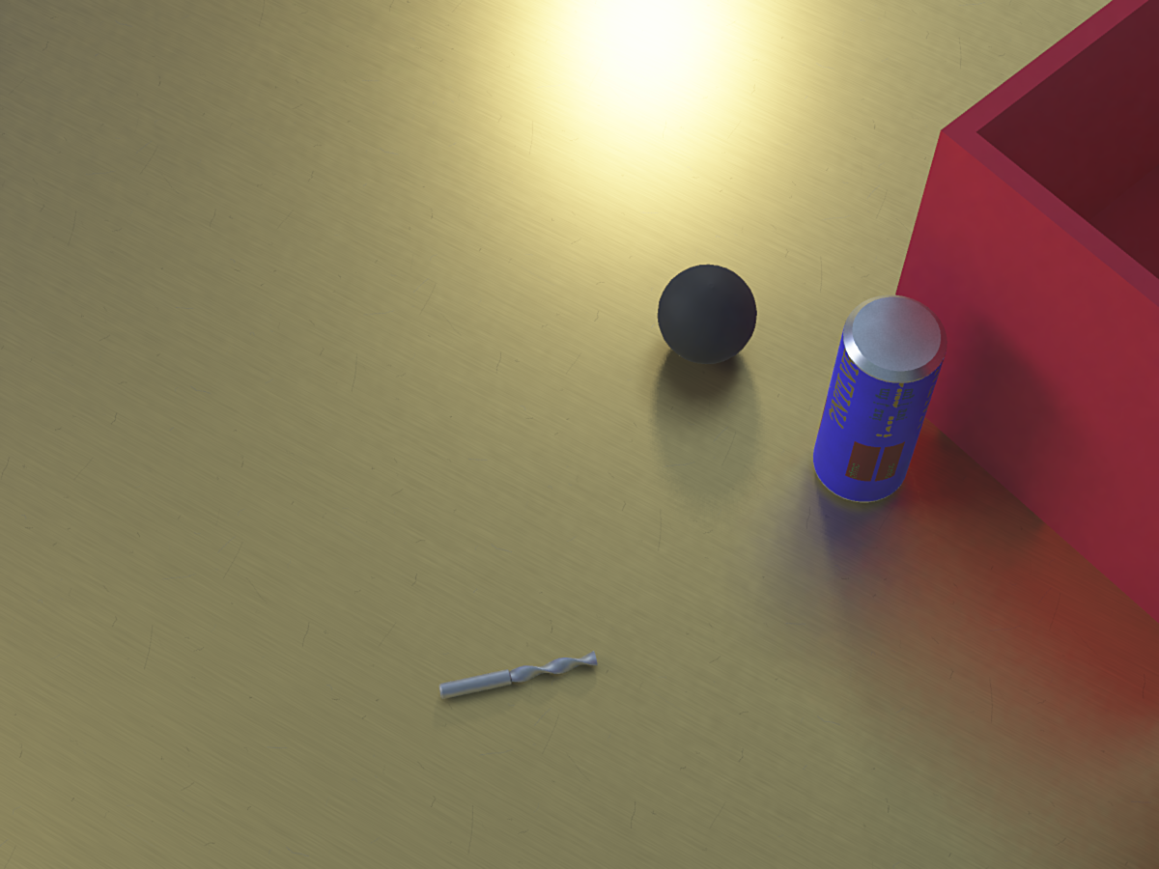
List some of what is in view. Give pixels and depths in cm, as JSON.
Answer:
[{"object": "can", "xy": [878, 397], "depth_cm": 105.6}]

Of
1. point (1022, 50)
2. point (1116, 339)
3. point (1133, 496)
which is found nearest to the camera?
point (1116, 339)

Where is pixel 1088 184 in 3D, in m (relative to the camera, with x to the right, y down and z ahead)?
(0.295, -0.145, 1.201)

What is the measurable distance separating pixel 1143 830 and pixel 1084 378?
23.4 cm

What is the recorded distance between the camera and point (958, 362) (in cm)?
112.1

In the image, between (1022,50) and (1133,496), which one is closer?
(1133,496)

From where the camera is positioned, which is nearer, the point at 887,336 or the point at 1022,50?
the point at 887,336

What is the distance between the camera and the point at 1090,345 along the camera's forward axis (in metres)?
1.018

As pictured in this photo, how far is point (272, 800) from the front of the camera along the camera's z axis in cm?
105.7

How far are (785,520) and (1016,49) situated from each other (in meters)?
0.381

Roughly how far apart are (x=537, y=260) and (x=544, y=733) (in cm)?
30.1

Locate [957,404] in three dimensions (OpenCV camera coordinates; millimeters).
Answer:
(209, -17, 1148)

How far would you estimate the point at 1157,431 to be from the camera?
3.337ft

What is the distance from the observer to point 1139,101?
3.810 ft

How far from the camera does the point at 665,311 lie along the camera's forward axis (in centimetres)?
116.6

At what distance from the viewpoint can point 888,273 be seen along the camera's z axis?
123.4 centimetres

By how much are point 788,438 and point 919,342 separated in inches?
5.70

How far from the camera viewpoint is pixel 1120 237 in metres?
1.248
